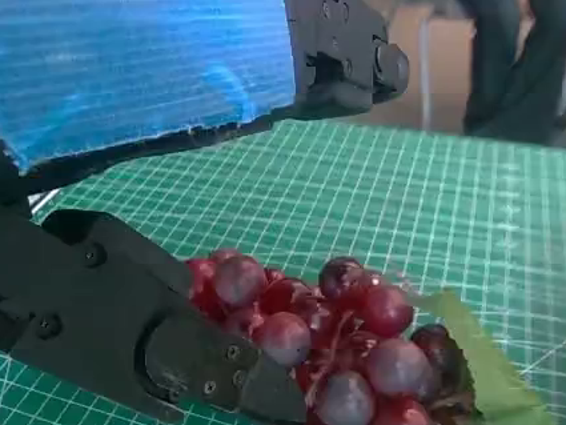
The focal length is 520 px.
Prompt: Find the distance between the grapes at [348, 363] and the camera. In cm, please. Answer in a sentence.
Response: The depth is 16.7cm.

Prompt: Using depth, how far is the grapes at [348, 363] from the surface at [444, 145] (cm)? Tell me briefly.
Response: Best guess: 22.3cm.

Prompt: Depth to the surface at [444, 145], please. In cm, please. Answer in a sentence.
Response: It's about 34.9cm away.

